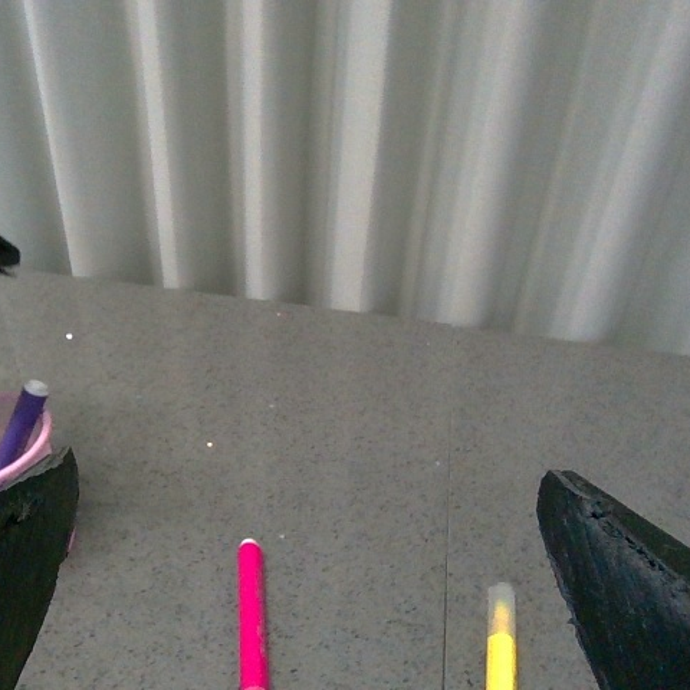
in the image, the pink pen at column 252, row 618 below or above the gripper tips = below
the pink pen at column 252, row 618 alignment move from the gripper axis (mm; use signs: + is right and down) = -15, +231
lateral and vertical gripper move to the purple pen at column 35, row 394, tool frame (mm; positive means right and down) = -147, +126
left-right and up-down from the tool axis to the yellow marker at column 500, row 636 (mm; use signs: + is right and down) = +127, +232
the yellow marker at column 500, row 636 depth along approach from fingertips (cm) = 12.3
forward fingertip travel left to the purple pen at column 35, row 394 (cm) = 21.0
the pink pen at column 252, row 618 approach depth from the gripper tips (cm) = 13.4
